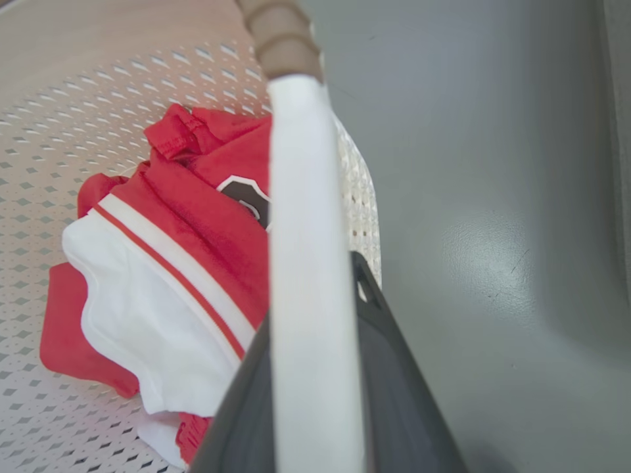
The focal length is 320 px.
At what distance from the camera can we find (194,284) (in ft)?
0.536

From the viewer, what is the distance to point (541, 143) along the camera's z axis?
0.217 metres

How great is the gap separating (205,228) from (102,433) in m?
0.153

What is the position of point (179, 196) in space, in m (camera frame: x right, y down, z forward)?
(-0.068, -0.020, 0.159)

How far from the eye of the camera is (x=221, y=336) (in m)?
0.141

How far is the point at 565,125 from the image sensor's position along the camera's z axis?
0.713 feet

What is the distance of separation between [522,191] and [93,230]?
0.272 meters

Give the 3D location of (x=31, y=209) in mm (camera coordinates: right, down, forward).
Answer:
(-205, -20, 225)

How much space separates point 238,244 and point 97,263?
0.266 ft

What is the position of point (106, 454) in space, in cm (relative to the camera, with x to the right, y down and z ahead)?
(-12.8, 13.4, 19.1)

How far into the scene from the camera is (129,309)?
171 millimetres

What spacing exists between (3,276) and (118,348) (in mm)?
137

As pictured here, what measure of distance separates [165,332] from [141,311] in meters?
0.017

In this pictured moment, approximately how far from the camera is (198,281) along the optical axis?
0.538ft

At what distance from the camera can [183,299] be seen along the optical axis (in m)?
0.162

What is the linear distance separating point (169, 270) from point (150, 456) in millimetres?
125

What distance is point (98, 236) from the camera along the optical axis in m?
0.178

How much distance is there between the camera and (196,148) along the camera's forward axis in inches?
6.79
